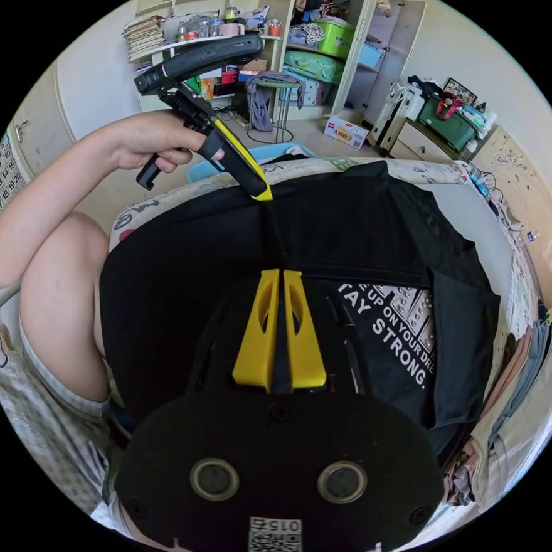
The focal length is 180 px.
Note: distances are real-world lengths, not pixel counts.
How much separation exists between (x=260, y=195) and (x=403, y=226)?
1.274 feet

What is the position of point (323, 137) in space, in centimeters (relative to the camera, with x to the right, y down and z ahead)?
(68.5, -205.2, 211.2)

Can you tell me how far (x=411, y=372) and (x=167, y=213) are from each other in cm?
61.0

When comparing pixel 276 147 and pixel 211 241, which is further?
pixel 276 147

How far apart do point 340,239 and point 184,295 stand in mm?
313

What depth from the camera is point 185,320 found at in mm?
260

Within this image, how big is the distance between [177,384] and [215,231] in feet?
0.899

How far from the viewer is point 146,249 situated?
11.98 inches

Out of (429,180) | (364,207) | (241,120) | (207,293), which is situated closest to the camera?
(207,293)

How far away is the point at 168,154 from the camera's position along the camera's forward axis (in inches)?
9.56

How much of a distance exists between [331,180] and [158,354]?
1.800ft

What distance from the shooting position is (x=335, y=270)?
317 millimetres

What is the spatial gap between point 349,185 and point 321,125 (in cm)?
298.9

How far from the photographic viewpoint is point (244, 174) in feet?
1.010

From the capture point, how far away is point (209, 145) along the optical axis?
0.793 feet

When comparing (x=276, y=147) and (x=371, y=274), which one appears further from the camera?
(x=276, y=147)

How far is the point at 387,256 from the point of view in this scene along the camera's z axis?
1.129 ft

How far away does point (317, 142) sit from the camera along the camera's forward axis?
6.658 feet

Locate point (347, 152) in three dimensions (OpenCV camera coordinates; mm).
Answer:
(974, -1714, 1997)

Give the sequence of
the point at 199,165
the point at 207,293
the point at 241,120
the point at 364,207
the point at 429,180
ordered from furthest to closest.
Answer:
1. the point at 241,120
2. the point at 199,165
3. the point at 429,180
4. the point at 364,207
5. the point at 207,293

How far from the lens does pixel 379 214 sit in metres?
0.402

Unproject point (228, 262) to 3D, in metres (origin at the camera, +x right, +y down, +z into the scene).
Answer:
(-0.085, -0.024, 0.306)

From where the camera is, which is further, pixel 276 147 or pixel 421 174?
pixel 276 147
